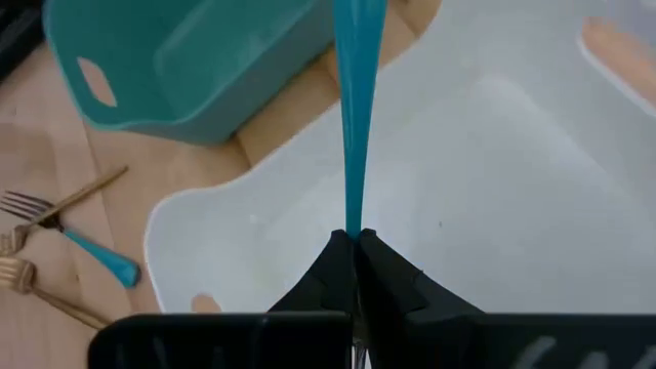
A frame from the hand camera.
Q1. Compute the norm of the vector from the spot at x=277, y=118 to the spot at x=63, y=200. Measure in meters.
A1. 0.227 m

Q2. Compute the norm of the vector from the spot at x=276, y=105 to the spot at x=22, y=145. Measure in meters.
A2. 0.304 m

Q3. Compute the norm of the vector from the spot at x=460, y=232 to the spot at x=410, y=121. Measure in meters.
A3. 0.068 m

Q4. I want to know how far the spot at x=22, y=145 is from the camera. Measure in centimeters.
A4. 34.2 cm

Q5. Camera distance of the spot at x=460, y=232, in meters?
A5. 0.171 m

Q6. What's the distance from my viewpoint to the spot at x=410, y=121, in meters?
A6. 0.193 m

